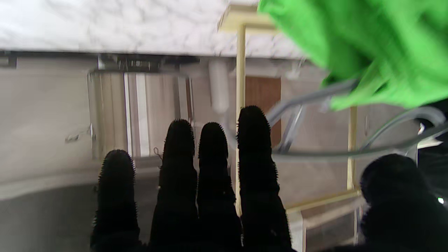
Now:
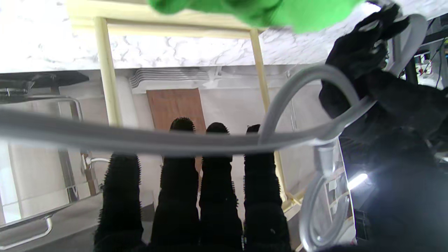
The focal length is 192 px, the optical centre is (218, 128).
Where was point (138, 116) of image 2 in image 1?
[230, 95]
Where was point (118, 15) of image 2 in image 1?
[255, 22]
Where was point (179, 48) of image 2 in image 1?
[278, 43]
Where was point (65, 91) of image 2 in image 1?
[183, 69]
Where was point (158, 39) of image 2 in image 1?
[267, 36]
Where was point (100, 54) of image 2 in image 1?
[238, 50]
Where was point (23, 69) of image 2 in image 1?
[165, 51]
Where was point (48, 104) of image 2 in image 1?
[172, 78]
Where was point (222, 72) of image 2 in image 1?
[304, 64]
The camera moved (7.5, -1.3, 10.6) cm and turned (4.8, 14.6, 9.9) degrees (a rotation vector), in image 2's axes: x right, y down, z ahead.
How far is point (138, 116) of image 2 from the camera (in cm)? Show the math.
Same point in image 1: (230, 95)
Lens distortion: small
Corrected for the turn = (230, 95) rotated by (-4.8, -14.6, -9.9) degrees = (176, 114)
Parallax in x = 176 - 138 = 38 px
Pixels from centre = 176 - 218 = -42 px
Depth = (focal length * move right - pixels from centre * move ahead) / parallax = (192 * 7.5 - (-42) * 10.6) / 38 = (1440 - (-445.2)) / 38 = 1885.2 / 38 = 49.6 cm
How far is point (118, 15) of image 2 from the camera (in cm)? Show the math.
Same point in image 1: (255, 22)
Lens distortion: small
Corrected for the turn = (255, 22) rotated by (-4.8, -14.6, -9.9) degrees = (189, 42)
Parallax in x = 189 - 118 = 71 px
Pixels from centre = 189 - 218 = -29 px
Depth = (focal length * move right - pixels from centre * move ahead) / parallax = (192 * 7.5 - (-29) * 10.6) / 71 = (1440 - (-307.4)) / 71 = 1747.4 / 71 = 24.6 cm
